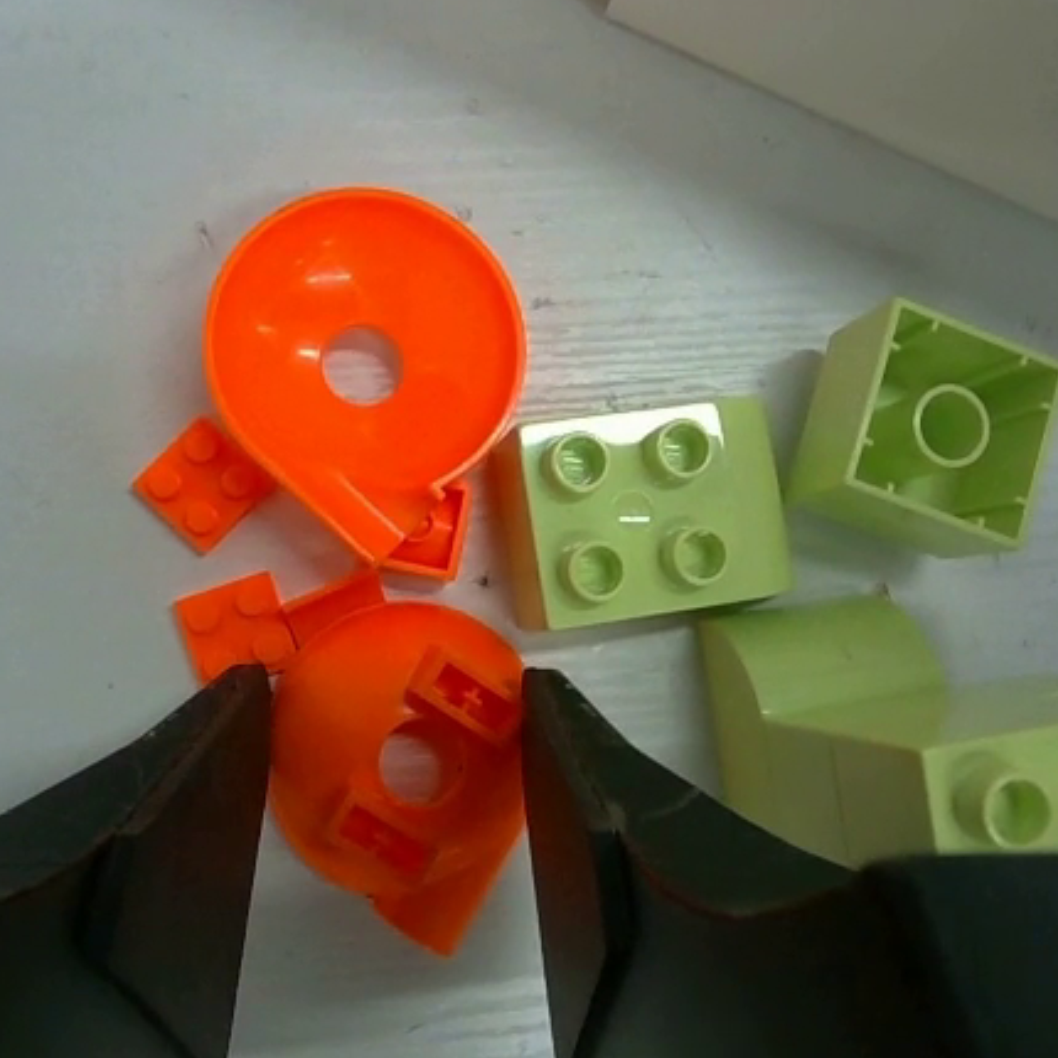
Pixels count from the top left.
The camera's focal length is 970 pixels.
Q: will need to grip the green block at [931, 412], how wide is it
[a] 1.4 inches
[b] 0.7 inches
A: [a] 1.4 inches
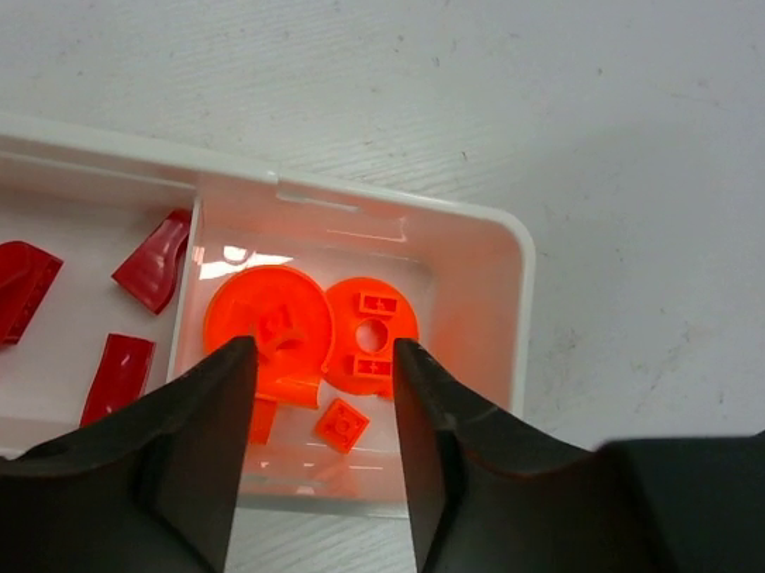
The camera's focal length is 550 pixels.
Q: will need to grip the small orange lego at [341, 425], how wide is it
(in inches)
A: 0.6 inches
